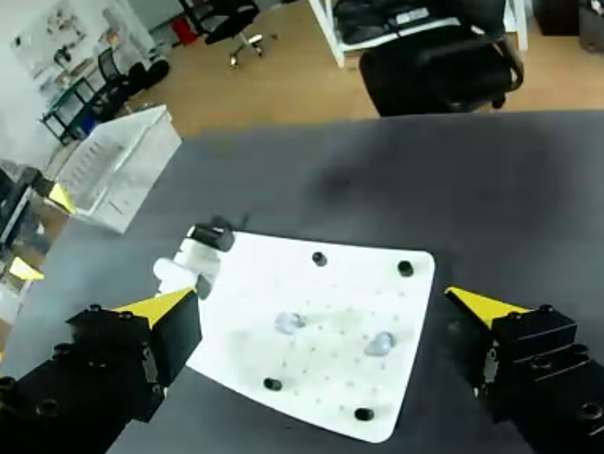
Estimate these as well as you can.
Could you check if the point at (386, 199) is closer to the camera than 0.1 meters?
no

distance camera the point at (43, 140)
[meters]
3.187 meters or so.

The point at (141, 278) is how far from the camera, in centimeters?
Somewhere near 42.8 centimeters.

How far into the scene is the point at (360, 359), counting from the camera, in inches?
9.7 inches, roughly.

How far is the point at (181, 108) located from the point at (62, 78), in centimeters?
Roughly 240.2 centimeters.

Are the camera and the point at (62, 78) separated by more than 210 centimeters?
yes

